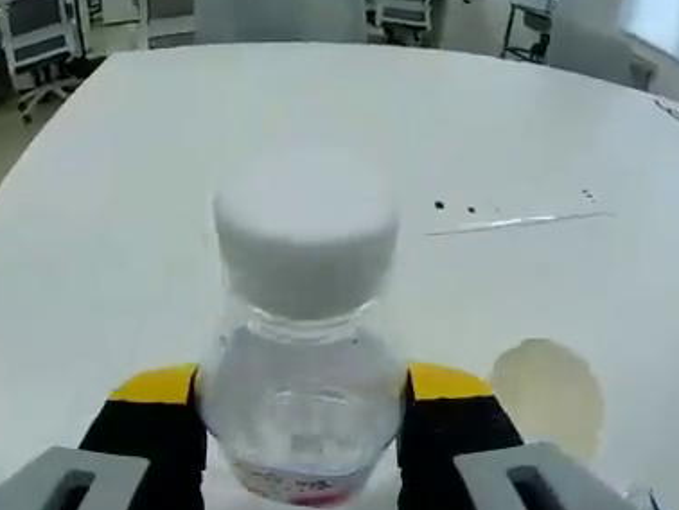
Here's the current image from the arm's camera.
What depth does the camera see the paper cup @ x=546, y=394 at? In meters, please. Estimated at 0.141m.
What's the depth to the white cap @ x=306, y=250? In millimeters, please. Looks like 54mm.
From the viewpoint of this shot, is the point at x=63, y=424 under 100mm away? No
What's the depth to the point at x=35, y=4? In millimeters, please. That's 1392mm.
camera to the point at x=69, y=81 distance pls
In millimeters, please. Estimated at 2100mm.
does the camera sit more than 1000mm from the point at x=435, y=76 No
